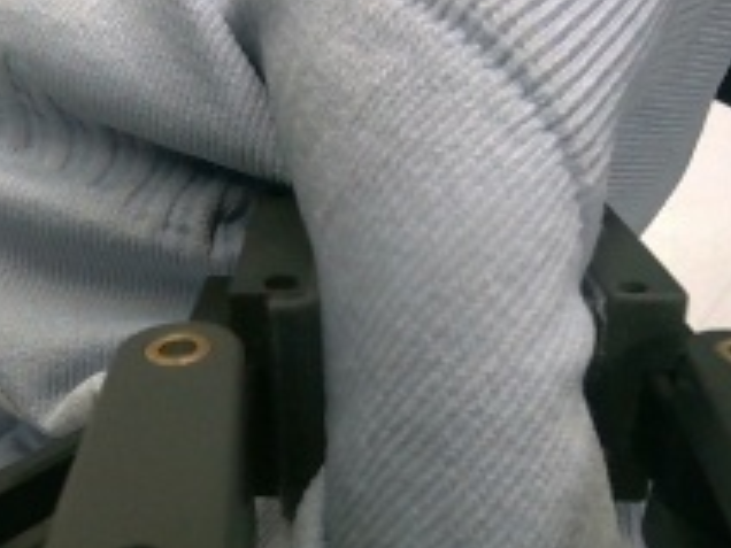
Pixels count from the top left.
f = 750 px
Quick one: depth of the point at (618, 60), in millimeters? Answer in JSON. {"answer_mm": 85}
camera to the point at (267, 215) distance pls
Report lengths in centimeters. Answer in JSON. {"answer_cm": 10.0}
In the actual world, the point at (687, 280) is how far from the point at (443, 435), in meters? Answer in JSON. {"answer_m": 0.399}
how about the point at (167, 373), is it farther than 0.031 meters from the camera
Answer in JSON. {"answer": true}
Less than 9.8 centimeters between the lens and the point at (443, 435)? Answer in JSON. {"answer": true}
